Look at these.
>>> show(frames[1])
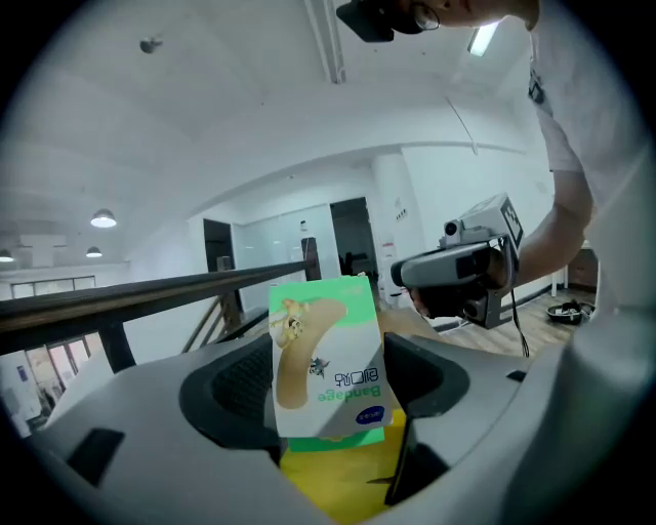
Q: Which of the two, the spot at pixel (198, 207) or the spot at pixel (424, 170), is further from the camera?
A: My answer is the spot at pixel (198, 207).
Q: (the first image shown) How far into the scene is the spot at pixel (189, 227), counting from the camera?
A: Its depth is about 256 centimeters.
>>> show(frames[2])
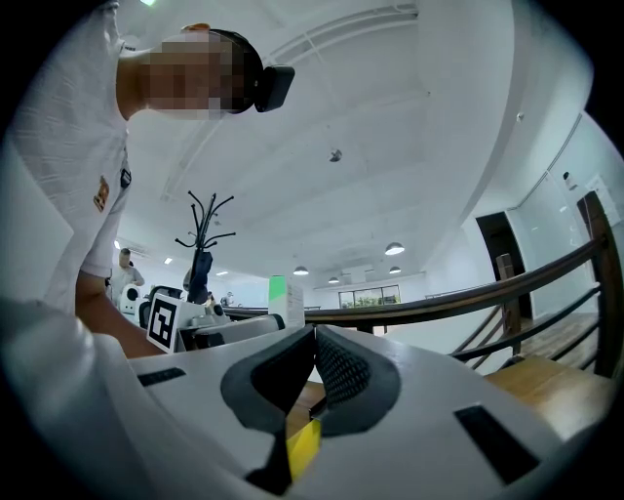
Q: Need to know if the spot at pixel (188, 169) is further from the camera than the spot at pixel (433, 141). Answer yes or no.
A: yes
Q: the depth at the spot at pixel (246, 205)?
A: It's about 389 centimeters away.
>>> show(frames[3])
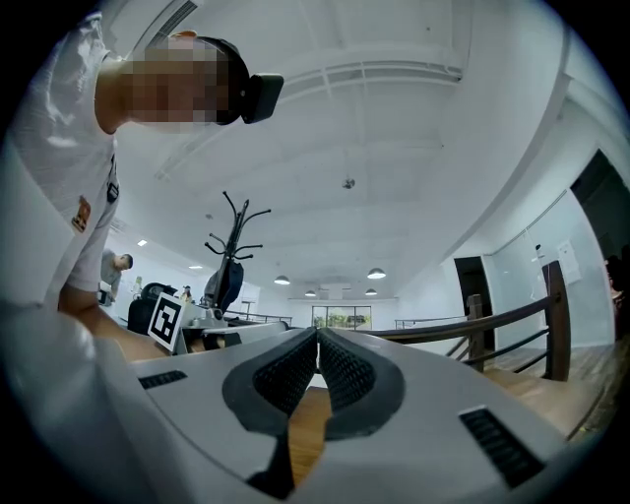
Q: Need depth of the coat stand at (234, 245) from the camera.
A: Roughly 86 centimeters.
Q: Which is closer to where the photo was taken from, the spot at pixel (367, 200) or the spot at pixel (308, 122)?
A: The spot at pixel (308, 122) is the nearer one.
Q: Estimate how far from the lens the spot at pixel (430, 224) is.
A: 299 centimeters.
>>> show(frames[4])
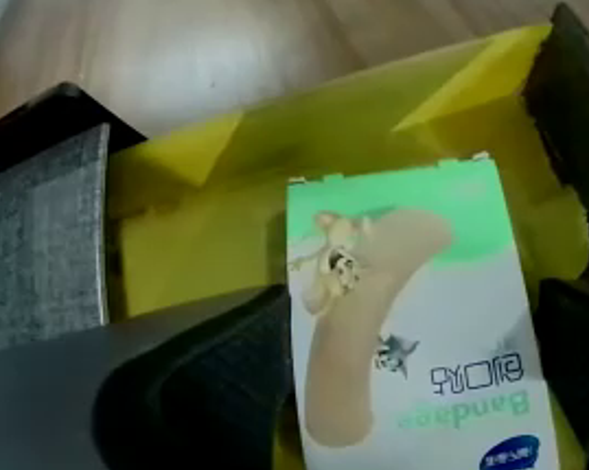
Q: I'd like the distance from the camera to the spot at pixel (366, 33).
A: 16 centimeters or so.
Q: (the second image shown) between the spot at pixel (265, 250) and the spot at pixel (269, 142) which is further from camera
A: The spot at pixel (265, 250) is the more distant one.
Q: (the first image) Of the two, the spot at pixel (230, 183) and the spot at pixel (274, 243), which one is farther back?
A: The spot at pixel (274, 243), I'd say.
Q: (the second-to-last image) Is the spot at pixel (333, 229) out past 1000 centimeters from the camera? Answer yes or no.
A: no
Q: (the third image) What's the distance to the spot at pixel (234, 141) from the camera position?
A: 224 centimeters.
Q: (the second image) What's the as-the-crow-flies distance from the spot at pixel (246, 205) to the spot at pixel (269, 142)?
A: About 198 centimeters, straight-line.
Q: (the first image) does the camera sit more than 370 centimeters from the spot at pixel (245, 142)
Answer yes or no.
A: no
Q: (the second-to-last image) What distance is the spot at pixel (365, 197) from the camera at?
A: About 349 centimeters from the camera.
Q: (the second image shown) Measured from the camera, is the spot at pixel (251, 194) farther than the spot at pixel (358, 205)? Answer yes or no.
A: no
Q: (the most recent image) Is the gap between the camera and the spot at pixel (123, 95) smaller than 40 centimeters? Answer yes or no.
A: yes
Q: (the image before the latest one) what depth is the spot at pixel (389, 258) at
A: I'd say 587 centimeters.
